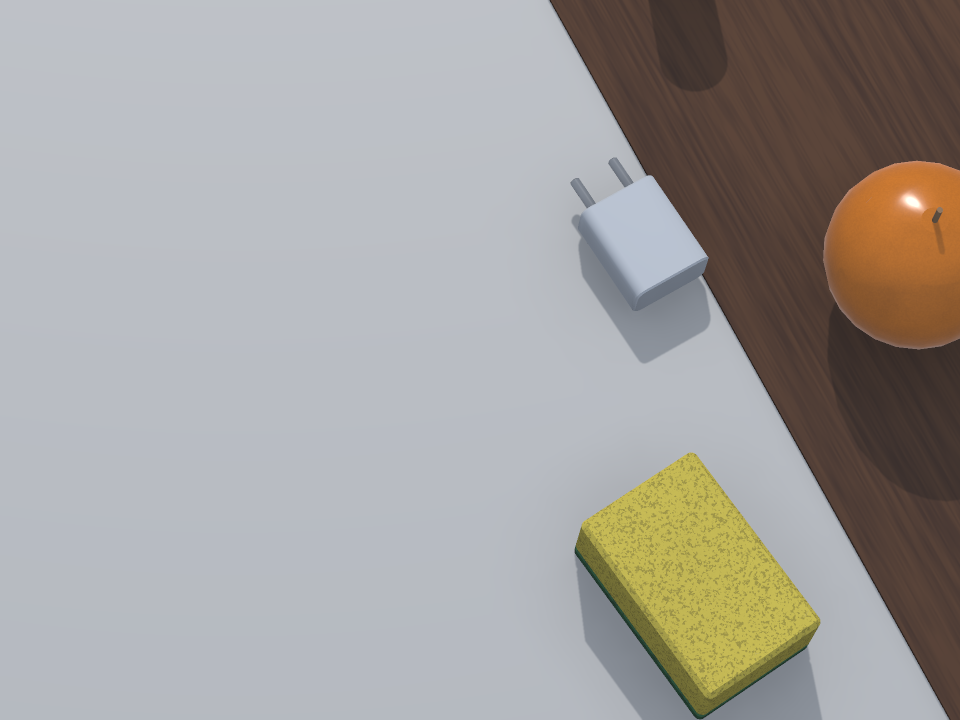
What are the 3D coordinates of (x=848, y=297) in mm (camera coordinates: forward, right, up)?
(1266, 150, 25)

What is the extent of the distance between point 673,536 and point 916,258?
148 mm

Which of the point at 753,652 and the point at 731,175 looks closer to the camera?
the point at 753,652

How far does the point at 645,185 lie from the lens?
1.30 metres

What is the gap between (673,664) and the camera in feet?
4.03

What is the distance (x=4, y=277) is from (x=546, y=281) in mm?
226

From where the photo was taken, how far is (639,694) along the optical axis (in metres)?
1.25

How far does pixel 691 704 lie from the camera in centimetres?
123.6

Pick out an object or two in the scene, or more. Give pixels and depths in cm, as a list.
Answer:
- sponge (696, 585): 122.7 cm

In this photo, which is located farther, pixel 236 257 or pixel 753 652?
pixel 236 257

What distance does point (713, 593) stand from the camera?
1226mm

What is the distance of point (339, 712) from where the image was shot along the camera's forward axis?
1.24 meters

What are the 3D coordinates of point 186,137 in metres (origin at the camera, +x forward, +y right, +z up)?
(1.322, -0.125, 0.095)

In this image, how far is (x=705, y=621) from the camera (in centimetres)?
122.2

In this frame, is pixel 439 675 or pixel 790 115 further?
pixel 790 115

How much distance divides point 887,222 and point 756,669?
0.616 feet

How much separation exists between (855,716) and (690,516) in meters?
0.10

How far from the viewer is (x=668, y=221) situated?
1.30m
